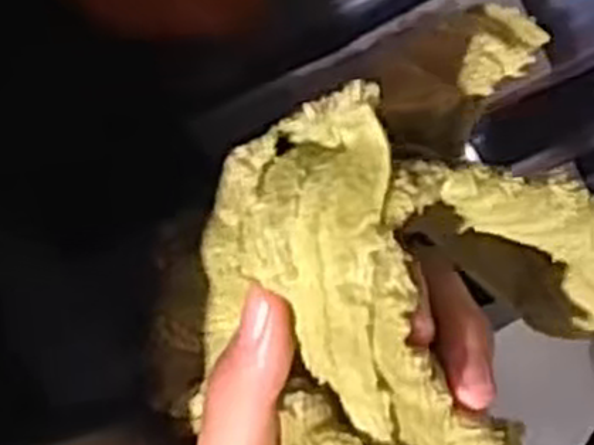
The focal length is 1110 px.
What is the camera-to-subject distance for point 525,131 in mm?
577

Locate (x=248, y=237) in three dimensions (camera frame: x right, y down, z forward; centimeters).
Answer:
(-1.0, 0.3, 24.2)

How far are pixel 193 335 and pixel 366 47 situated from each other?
97 mm

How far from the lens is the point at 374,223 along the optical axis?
0.711 feet

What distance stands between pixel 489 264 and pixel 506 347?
95.6 centimetres

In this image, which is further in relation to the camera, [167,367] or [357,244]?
[167,367]

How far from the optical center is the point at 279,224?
0.233 metres

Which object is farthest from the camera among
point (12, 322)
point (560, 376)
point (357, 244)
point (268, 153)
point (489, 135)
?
point (560, 376)

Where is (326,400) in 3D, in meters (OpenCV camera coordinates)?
(0.007, 0.042, 0.263)

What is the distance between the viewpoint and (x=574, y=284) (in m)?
0.322

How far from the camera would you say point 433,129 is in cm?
31.7

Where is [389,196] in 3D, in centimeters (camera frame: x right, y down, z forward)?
(1.8, -0.5, 21.7)

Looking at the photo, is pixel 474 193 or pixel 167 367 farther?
pixel 167 367

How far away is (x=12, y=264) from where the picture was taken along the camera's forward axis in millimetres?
382

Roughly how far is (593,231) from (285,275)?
0.270 ft

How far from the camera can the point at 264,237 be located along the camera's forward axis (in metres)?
0.238

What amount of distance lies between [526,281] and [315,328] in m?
0.125

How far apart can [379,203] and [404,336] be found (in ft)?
0.100

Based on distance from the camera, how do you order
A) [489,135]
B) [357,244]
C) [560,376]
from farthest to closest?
1. [560,376]
2. [489,135]
3. [357,244]

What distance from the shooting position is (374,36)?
30.7cm

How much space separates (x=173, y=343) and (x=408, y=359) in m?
0.059

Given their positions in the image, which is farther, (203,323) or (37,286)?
(37,286)

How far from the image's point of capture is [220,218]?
247 millimetres
